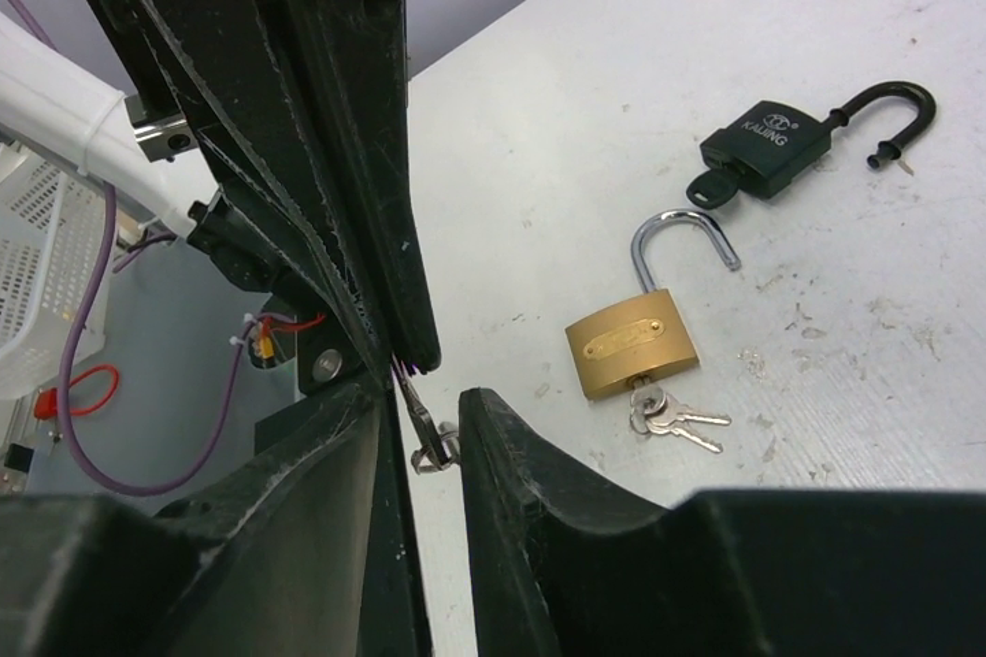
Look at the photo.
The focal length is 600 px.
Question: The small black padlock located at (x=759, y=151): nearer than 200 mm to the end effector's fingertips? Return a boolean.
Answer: false

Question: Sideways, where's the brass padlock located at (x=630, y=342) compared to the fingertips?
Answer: Something like 12.3 cm to the right.

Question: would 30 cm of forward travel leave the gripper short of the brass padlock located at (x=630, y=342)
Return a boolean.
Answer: false

